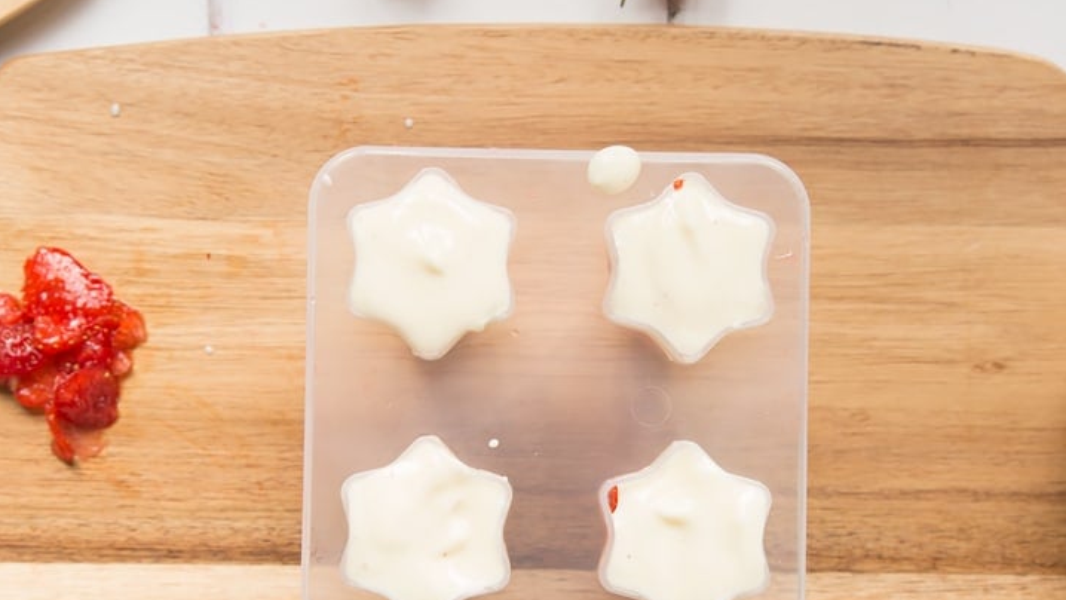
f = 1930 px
[INFO] Distance (the diced strawberry pile seen at (57, 348), the yogurt star shape seen at (426, 530)) (millimetres): 110
